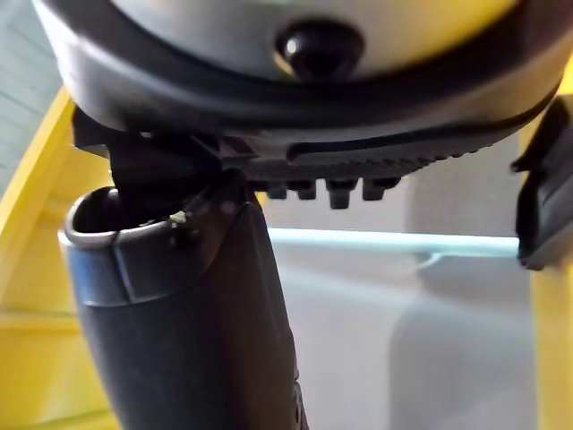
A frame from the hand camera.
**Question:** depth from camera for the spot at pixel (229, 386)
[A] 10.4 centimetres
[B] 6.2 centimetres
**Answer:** B

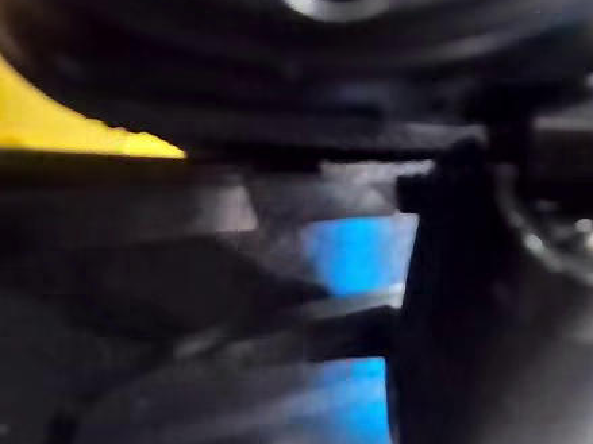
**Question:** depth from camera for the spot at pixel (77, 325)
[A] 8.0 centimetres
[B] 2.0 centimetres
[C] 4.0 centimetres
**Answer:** A

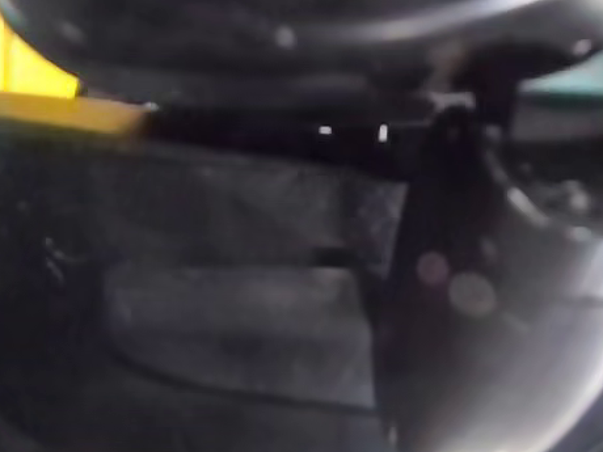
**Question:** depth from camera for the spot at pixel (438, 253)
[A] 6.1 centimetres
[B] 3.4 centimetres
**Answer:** A

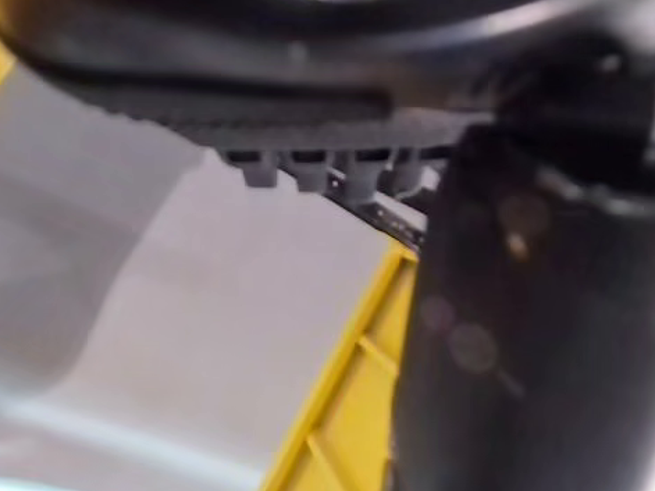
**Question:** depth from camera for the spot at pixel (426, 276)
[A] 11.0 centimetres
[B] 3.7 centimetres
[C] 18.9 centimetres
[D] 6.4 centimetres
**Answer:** D

